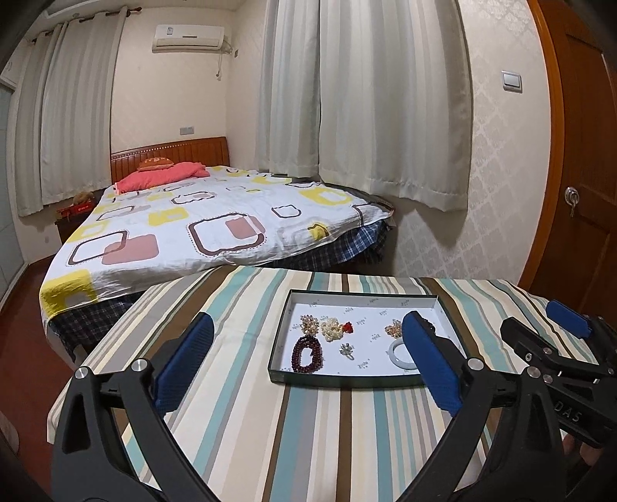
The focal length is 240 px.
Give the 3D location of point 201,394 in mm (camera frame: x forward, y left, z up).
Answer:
(281, 162, -217)

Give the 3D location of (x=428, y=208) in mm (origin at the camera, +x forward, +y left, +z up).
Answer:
(998, -555, 190)

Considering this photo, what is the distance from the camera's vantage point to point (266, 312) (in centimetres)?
47.5

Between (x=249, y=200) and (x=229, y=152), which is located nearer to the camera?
(x=249, y=200)

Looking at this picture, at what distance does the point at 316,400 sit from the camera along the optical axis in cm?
29.3

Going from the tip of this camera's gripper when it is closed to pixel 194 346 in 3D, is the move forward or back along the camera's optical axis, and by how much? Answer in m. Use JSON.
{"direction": "back", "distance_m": 0.042}

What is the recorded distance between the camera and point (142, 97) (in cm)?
167.8

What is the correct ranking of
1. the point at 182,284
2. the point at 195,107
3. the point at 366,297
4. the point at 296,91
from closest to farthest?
1. the point at 366,297
2. the point at 182,284
3. the point at 296,91
4. the point at 195,107

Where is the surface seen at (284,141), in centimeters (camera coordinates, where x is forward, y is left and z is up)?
(150.3, 16.6, 73.3)

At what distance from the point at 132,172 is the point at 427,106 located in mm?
2601

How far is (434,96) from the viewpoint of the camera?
69.9 centimetres

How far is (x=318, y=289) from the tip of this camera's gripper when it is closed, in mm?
427

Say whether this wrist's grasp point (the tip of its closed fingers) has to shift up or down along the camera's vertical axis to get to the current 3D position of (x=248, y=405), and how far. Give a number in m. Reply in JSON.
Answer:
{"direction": "down", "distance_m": 0.186}

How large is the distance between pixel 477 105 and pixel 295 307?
1027 millimetres

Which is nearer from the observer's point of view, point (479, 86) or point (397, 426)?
point (397, 426)

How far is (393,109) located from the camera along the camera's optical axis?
89.7 cm

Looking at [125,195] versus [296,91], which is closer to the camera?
[296,91]

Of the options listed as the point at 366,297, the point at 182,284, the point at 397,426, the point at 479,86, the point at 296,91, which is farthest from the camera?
the point at 296,91

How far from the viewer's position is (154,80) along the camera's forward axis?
1.668 meters

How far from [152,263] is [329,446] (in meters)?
0.615

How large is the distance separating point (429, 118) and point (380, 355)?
896 millimetres

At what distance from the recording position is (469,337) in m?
0.383

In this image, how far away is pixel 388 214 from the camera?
1107 millimetres

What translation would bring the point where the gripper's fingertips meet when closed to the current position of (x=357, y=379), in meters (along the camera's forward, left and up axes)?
(0.166, -0.069, -0.149)

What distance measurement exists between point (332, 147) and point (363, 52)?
58.2cm

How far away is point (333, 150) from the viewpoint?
125.8 cm

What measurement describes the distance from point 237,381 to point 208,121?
2.838 m
